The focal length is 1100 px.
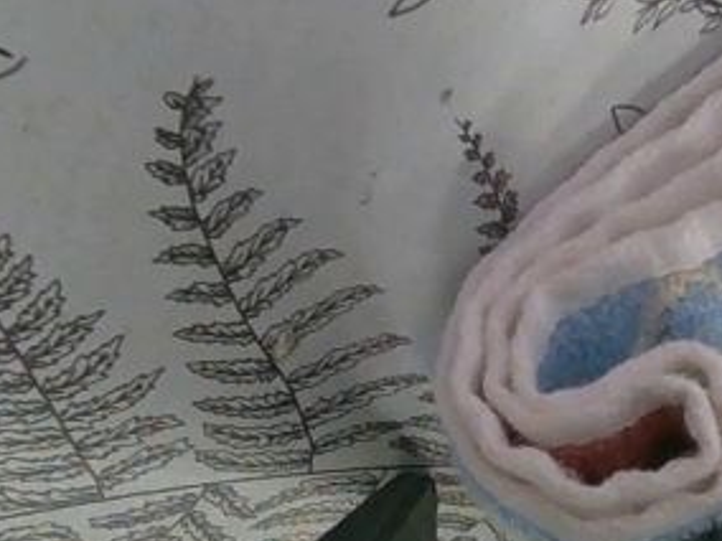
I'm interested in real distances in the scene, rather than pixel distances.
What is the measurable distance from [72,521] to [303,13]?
0.205 feet

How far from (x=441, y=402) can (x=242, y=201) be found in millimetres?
36

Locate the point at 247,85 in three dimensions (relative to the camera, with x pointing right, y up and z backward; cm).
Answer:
(-0.9, 1.6, -10.0)

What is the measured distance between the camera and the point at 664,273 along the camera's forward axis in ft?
0.381

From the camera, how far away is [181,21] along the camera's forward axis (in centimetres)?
9.4

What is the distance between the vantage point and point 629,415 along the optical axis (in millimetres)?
121

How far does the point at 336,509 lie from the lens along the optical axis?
0.144m

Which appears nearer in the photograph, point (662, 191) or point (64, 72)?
point (64, 72)

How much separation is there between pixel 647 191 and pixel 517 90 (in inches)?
0.77

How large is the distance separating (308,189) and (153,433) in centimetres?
3.3

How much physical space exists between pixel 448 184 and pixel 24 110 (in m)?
0.042

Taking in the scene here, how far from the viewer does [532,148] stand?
11.7 centimetres

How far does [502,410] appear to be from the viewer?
121 mm

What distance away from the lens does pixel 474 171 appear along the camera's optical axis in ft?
0.381

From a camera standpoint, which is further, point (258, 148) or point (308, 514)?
point (308, 514)

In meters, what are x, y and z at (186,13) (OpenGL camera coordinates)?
(-0.013, 0.020, -0.093)

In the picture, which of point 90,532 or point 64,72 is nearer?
point 64,72

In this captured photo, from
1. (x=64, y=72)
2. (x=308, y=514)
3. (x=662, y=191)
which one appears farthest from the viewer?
(x=308, y=514)

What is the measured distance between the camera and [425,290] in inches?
4.91

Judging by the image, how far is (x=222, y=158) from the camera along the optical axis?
0.339 ft

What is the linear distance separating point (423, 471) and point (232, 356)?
0.128ft

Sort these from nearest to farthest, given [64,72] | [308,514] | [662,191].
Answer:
1. [64,72]
2. [662,191]
3. [308,514]

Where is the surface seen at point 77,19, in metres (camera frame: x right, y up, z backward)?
(-0.021, 0.019, -0.090)
